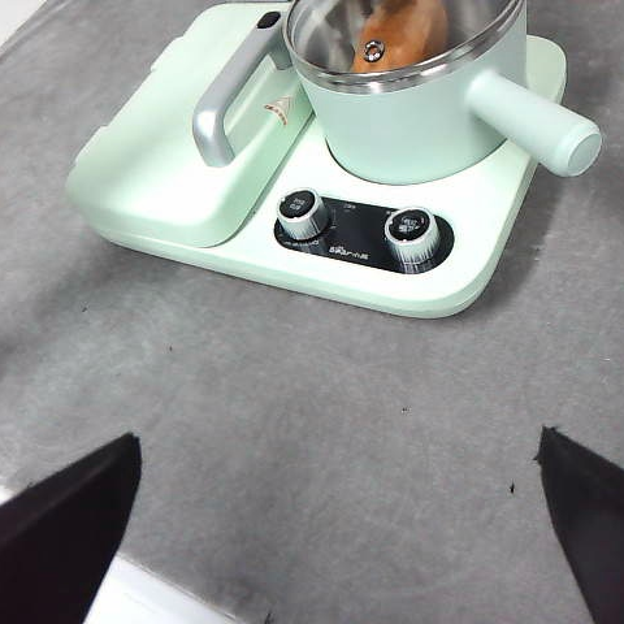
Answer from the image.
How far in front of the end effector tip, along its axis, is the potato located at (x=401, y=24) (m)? Around 0.321m
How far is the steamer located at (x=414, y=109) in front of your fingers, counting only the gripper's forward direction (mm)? Around 281mm
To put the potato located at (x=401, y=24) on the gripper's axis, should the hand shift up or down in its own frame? Up
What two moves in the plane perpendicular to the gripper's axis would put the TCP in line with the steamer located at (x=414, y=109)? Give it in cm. Right 4.6cm and up 5.6cm
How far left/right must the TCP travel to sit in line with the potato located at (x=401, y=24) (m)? Right 0.040m
